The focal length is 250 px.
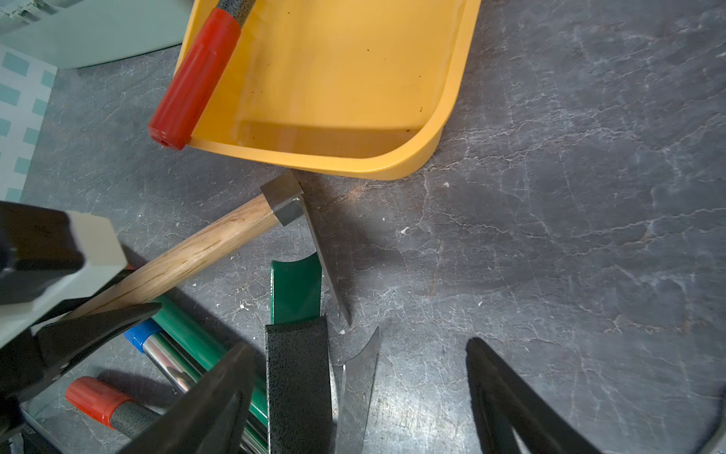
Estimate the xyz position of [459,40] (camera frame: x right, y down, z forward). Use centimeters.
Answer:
(5.8, -9.3, 14.2)

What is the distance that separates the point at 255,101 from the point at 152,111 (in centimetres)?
19.3

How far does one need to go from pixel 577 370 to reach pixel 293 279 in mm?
195

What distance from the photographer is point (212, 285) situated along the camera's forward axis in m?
0.273

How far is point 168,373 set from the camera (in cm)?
24.4

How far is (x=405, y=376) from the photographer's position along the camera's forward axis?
0.192 meters

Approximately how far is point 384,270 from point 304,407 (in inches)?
4.13

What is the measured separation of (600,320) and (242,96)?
0.366 metres

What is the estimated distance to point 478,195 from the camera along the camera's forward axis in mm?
194

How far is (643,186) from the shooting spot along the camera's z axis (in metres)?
0.161

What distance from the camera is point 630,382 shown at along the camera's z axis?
5.87 inches

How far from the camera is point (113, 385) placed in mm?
303

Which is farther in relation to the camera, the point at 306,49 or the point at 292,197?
the point at 306,49

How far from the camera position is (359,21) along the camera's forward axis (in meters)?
0.252

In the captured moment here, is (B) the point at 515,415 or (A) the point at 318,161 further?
(A) the point at 318,161

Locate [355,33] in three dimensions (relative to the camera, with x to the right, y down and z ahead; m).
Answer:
(-0.001, -0.172, 0.252)

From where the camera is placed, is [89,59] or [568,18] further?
[89,59]
